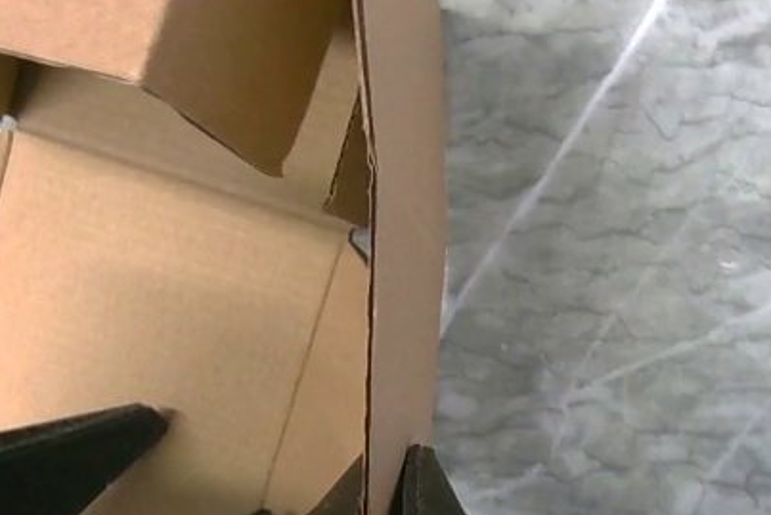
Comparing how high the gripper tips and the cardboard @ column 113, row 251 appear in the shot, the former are lower.
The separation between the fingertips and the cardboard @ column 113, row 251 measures 108 millimeters.
